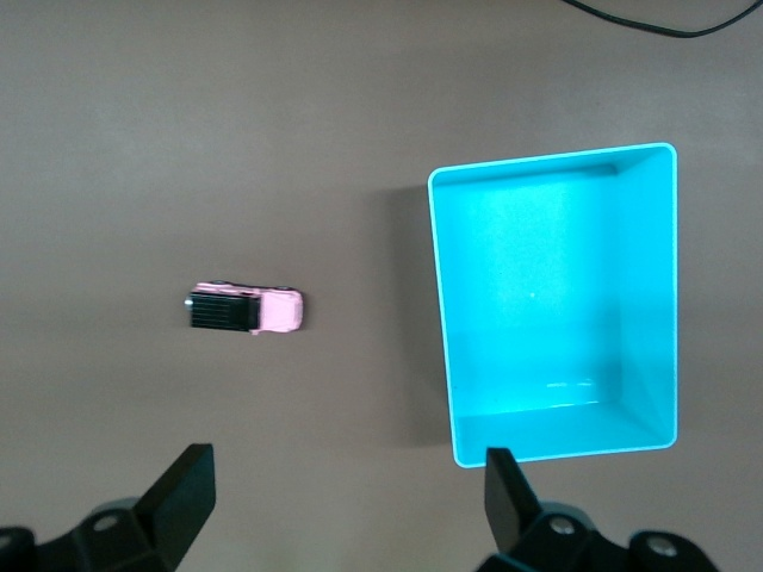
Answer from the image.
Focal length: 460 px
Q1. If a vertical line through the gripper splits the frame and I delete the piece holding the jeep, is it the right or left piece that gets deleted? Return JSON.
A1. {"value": "left"}

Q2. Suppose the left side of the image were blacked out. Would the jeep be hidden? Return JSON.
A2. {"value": "yes"}

